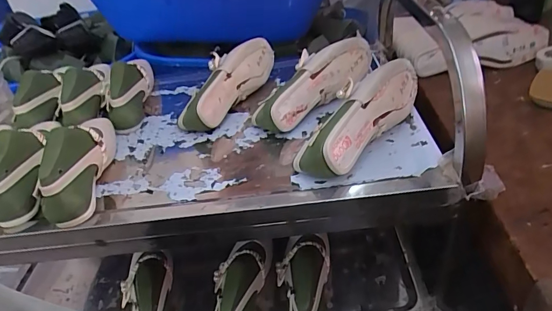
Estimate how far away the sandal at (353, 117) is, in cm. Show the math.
Opposite edges: (296, 172), (410, 62)
Real span ~ 21.1 cm
Span in the image = sqrt((410 - 296)**2 + (172 - 62)**2) = 158 px
Focal length ~ 400 px
Depth = focal length * real span / span in the image = 400 * 21.1 / 158 = 53.4 cm
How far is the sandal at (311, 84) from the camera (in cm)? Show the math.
Opposite edges: (252, 123), (366, 40)
Real span ~ 22.5 cm
Span in the image = sqrt((366 - 252)**2 + (123 - 40)**2) = 141 px
Depth = focal length * real span / span in the image = 400 * 22.5 / 141 = 63.8 cm
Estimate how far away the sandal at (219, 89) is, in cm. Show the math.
Opposite edges: (177, 124), (268, 41)
Real span ~ 21.6 cm
Span in the image = sqrt((268 - 177)**2 + (124 - 41)**2) = 123 px
Depth = focal length * real span / span in the image = 400 * 21.6 / 123 = 70.2 cm
